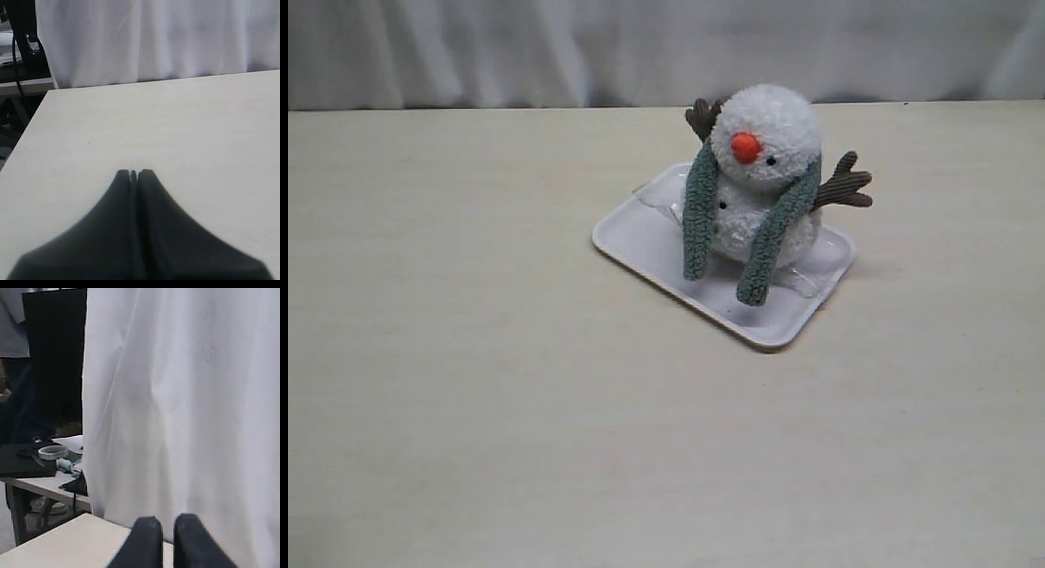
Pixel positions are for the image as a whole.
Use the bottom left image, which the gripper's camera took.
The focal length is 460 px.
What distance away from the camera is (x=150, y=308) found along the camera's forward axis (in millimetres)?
802

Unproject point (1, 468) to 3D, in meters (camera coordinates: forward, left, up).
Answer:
(1.322, 0.394, -0.115)

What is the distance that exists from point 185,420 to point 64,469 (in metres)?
0.561

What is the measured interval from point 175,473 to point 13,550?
1.247ft

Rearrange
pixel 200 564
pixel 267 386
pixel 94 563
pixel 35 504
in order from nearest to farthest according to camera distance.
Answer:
pixel 200 564 < pixel 267 386 < pixel 94 563 < pixel 35 504

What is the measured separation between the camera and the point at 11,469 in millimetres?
1296

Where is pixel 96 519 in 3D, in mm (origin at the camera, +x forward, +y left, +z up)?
(1081, 103, -216)

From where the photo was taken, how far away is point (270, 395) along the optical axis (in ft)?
2.419

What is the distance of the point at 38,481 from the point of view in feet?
4.133

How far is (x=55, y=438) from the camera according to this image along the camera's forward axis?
1.463 metres

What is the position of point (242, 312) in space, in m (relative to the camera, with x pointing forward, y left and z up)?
(0.712, -0.156, 0.178)

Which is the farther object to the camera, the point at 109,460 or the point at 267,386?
the point at 109,460

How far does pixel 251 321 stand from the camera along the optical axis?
0.710 m

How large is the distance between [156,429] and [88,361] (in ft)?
0.632

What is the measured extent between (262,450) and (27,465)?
30.27 inches

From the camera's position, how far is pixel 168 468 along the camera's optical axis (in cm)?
86.1

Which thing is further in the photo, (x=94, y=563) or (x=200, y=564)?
(x=94, y=563)

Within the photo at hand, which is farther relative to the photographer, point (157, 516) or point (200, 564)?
point (157, 516)

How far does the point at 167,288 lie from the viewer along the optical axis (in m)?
0.766

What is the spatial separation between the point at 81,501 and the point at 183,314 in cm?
55.7

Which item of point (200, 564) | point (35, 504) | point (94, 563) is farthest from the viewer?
point (35, 504)

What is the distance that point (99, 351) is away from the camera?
0.883 metres

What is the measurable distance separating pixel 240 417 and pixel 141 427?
201mm
